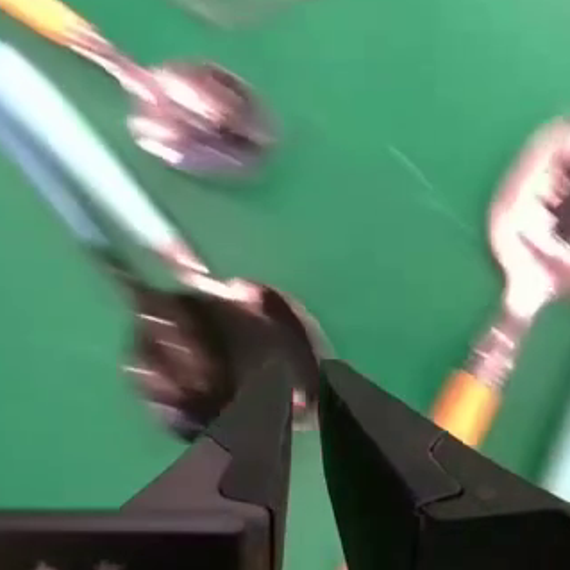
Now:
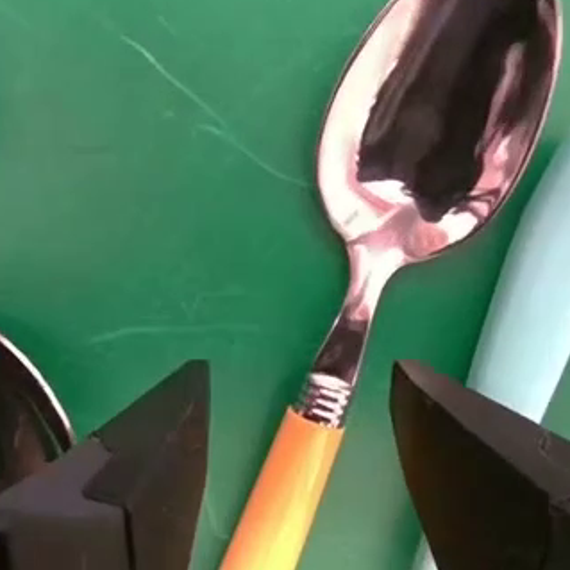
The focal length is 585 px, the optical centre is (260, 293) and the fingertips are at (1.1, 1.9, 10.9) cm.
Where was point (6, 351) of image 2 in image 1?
[295, 316]
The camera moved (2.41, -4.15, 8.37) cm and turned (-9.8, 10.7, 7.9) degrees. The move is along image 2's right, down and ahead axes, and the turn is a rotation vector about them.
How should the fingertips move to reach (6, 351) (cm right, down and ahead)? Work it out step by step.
In image 1: (295, 316)
Lens distortion: small
Without the rotation = (295, 316) rotated by (9.8, -10.7, -7.9) degrees = (181, 218)
Parallax in x = 181 - 6 = 175 px
Pixels from centre = 181 - 260 = -79 px
Depth = (focal length * move right - pixels from centre * move ahead) / parallax = (585 * 2.41 - (-79) * 8.37) / 175 = (1409.85 - (-661.23)) / 175 = 2071.08 / 175 = 11.8 cm
Right of the camera = (x - centre x) * depth / focal length = (6 - 260) * 11.8 / 585 = -5.1 cm
Down from the camera = (y - centre y) * depth / focal length = (351 - 293) * 11.8 / 585 = 1.2 cm
From the fingertips = (right, down, depth) - fingertips = (-5.1, 1.2, 11.8) - (1.1, 1.9, 10.9) = (-6.2, -0.7, 0.9) cm
Between the fingers? no
